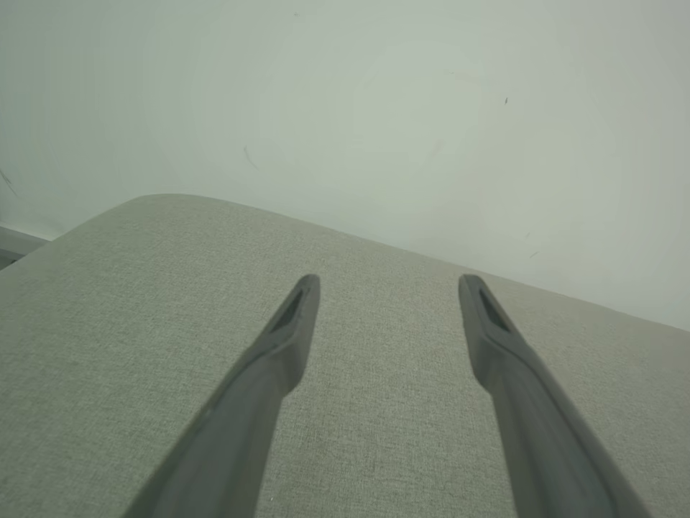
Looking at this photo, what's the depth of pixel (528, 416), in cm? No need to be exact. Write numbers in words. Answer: six centimetres
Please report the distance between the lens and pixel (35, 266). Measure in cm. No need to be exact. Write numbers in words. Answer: thirty-two centimetres
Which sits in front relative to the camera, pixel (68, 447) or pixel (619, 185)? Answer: pixel (68, 447)
